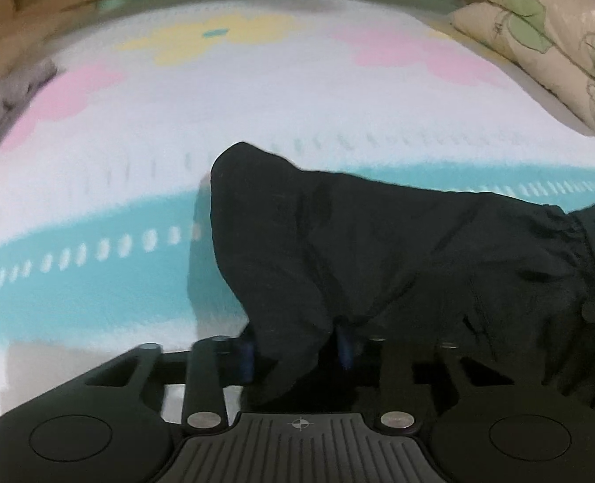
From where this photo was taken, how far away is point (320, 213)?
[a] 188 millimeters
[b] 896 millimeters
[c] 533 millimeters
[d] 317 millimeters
a
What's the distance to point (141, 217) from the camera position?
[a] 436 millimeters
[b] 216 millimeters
b
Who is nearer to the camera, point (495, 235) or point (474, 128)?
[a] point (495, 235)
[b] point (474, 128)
a
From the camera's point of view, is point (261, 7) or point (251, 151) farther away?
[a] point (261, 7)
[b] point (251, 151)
a
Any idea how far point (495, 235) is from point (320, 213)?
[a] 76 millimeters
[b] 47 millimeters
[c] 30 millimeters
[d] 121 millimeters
d
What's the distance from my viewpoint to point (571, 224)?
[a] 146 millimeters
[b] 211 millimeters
b
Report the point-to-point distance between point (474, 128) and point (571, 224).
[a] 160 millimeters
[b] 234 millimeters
a
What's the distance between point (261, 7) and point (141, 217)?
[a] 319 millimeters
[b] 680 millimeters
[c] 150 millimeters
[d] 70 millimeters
b
